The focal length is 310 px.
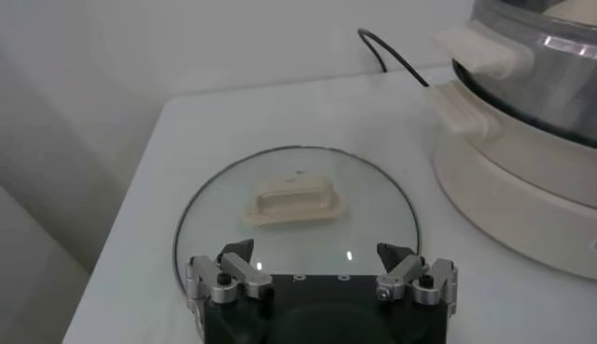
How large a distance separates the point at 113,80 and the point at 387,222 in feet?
1.77

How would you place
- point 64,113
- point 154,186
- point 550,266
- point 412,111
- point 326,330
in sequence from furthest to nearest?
point 64,113, point 412,111, point 154,186, point 550,266, point 326,330

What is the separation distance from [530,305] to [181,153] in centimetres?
46.6

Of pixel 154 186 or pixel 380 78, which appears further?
pixel 380 78

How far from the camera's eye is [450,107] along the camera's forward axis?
0.30 meters

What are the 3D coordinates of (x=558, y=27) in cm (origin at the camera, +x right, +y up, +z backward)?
(18.8, 10.6, -22.1)

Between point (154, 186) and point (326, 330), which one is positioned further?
point (154, 186)

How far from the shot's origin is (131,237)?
367 mm

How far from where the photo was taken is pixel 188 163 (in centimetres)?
45.5

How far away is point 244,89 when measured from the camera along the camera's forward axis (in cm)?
60.2

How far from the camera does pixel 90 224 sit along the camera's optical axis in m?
0.78

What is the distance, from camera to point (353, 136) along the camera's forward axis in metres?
0.48

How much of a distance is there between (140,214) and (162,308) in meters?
0.14

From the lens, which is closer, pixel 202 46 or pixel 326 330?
pixel 326 330

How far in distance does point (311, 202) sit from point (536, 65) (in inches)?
9.09

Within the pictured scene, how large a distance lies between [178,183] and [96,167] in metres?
0.38

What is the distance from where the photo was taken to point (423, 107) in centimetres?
53.1

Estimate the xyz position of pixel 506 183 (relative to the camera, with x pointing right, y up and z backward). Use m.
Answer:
(0.199, -0.010, -0.294)

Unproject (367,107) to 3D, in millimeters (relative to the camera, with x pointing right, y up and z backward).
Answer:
(117, 114, -537)

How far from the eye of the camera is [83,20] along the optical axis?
0.49m

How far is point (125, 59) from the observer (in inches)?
21.27

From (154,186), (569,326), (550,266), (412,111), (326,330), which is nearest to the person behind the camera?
(326,330)

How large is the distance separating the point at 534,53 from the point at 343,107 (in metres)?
0.33
